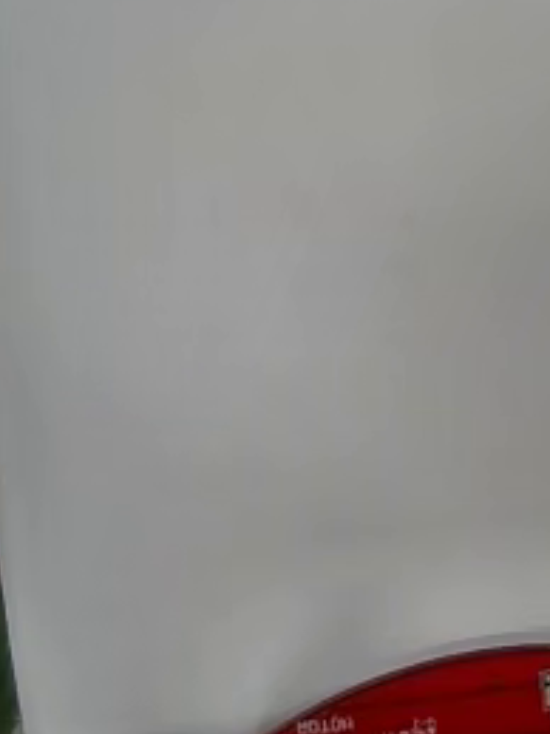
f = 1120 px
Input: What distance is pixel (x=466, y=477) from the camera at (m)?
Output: 0.114 m.
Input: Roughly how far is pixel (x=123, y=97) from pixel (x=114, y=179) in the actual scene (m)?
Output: 0.008 m.
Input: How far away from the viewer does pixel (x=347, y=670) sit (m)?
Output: 0.119 m.
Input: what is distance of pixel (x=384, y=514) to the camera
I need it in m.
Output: 0.115 m.
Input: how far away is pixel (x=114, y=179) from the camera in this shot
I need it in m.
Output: 0.107 m.
